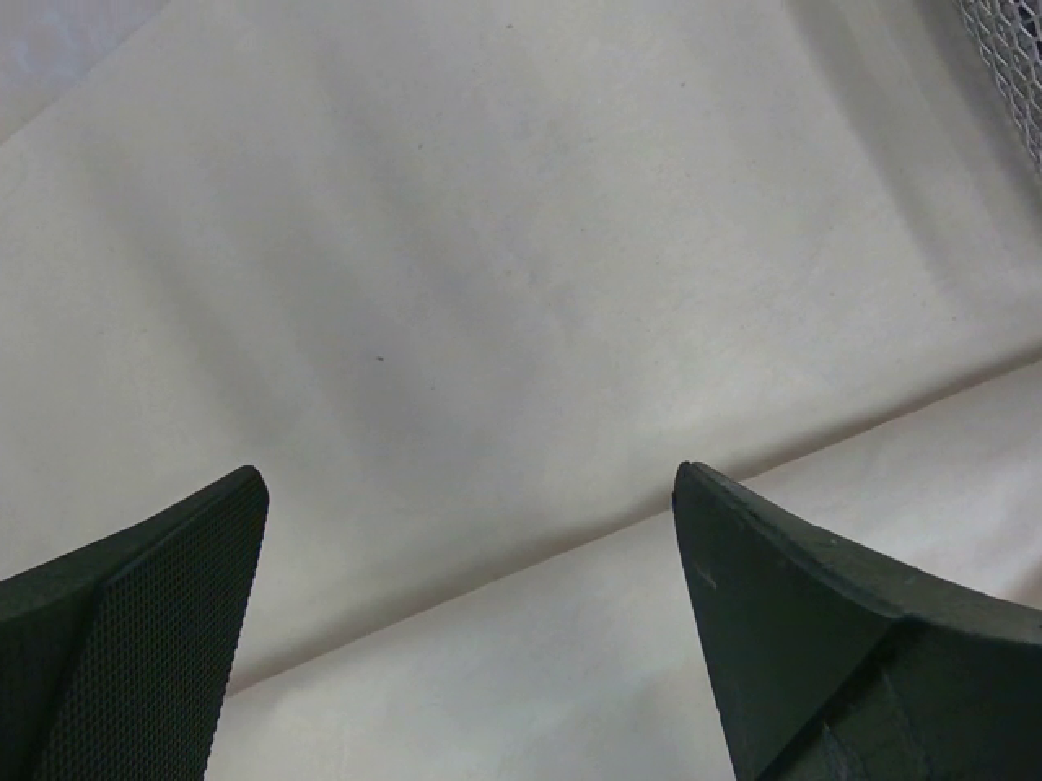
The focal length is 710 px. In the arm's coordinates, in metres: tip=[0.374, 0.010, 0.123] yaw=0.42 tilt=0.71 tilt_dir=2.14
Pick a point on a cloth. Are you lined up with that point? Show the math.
Cloth: at (419, 244)
Spot straight below the gripper: (506, 397)
Offset right in the image ≈ -0.029 m
Offset up in the image ≈ 0.052 m
Image right, in the arm's axes = (cos(yaw), sin(yaw)) = (cos(0.42), sin(0.42)) = (0.913, 0.408)
Image up, in the arm's axes = (-sin(yaw), cos(yaw)) = (-0.408, 0.913)
Move = offset right × image right + offset up × image up = -0.029 × (0.913, 0.408) + 0.052 × (-0.408, 0.913) = (-0.048, 0.036) m
New position = tip + move = (0.374, 0.010) + (-0.048, 0.036) = (0.326, 0.046) m
Length of the move = √((-0.048)² + 0.036²) = 0.060 m
Lined up (within 0.02 m)? 0.060 ≥ 0.02, so no
